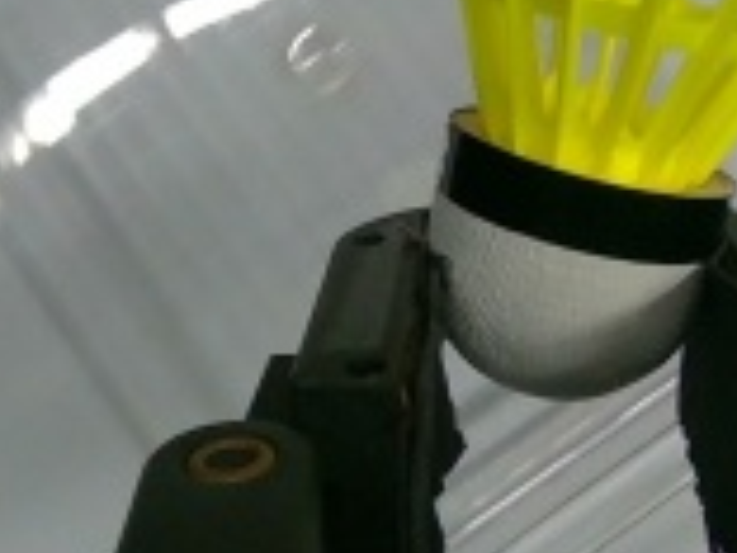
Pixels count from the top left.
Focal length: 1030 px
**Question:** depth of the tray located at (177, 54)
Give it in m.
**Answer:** The camera is 0.279 meters from the tray located at (177, 54).

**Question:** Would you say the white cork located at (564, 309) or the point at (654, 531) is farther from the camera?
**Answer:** The point at (654, 531), it's more distant.

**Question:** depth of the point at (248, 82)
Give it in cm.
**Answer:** About 27.9 centimeters.

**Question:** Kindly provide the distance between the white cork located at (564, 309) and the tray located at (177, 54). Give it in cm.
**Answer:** Best guess: 21.0 centimeters.

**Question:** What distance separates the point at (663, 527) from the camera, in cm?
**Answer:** About 27.5 centimeters from the camera.

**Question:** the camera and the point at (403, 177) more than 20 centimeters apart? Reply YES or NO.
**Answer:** YES

